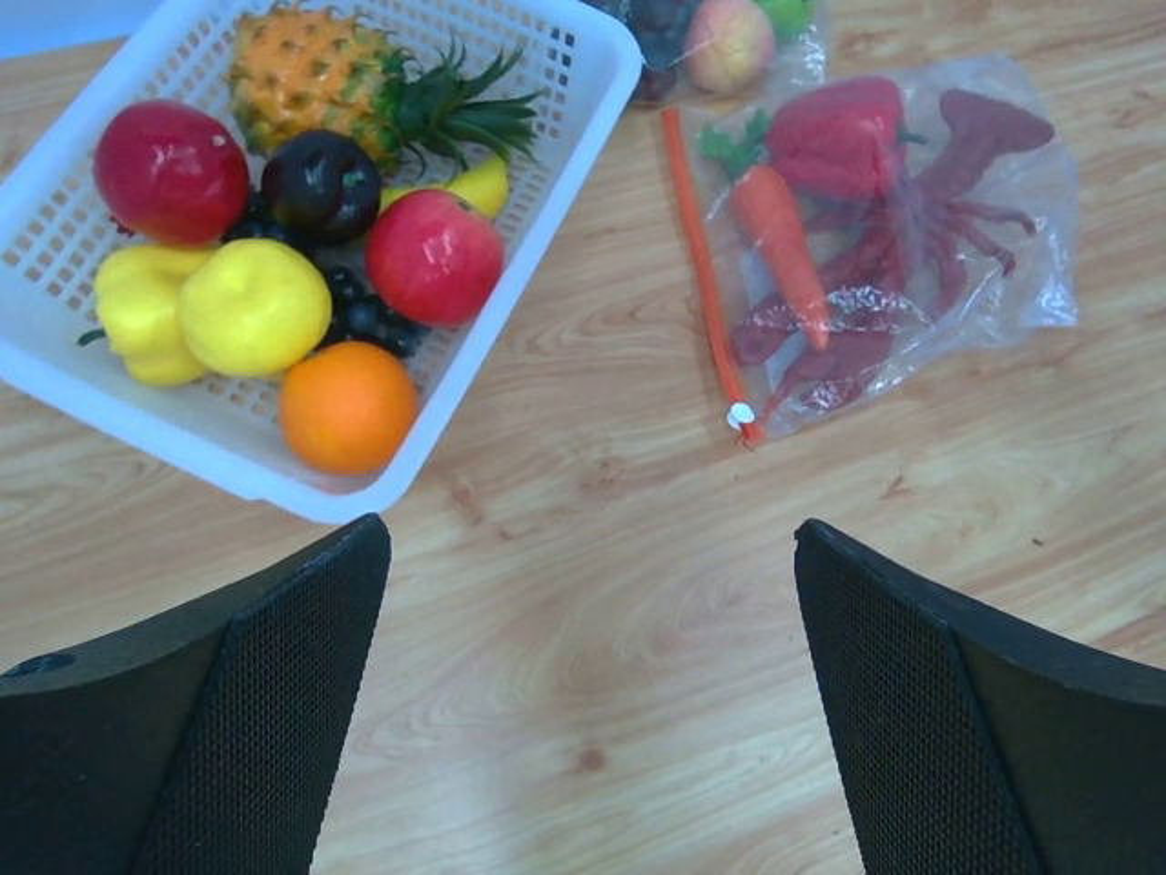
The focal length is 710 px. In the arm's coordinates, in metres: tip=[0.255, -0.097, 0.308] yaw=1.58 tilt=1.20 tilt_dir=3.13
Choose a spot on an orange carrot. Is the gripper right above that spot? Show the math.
Orange carrot: at (762, 201)
Where the gripper would land: (558, 638)
Gap right in the image ≈ 0.131 m
Gap up in the image ≈ 0.288 m
Image right, in the arm's axes = (cos(yaw), sin(yaw)) = (cos(1.58), sin(1.58)) = (-0.009, 1.000)
Image up, in the arm's axes = (-sin(yaw), cos(yaw)) = (-1.000, -0.009)
Move = gap right · image right + gap up · image up = 0.131 · (-0.009, 1.000) + 0.288 · (-1.000, -0.009) = (-0.289, 0.128) m
Goal = tip + move = (0.255, -0.097) + (-0.289, 0.128) = (-0.034, 0.031) m
Length of the move = √((-0.289)² + 0.128²) = 0.316 m
Lined up (within 0.02 m)? 0.316 ≥ 0.02, so no
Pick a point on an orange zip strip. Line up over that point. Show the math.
Orange zip strip: at (678, 155)
Where the gripper would land: (558, 638)
Gap right in the image ≈ 0.078 m
Gap up in the image ≈ 0.340 m
Image right, in the arm's axes = (cos(yaw), sin(yaw)) = (cos(1.58), sin(1.58)) = (-0.009, 1.000)
Image up, in the arm's axes = (-sin(yaw), cos(yaw)) = (-1.000, -0.009)
Move = gap right · image right + gap up · image up = 0.078 · (-0.009, 1.000) + 0.340 · (-1.000, -0.009) = (-0.341, 0.075) m
Goal = tip + move = (0.255, -0.097) + (-0.341, 0.075) = (-0.086, -0.022) m
Length of the move = √((-0.341)² + 0.075²) = 0.349 m
Lined up before the move (within 0.02 m)? 0.349 ≥ 0.02, so no
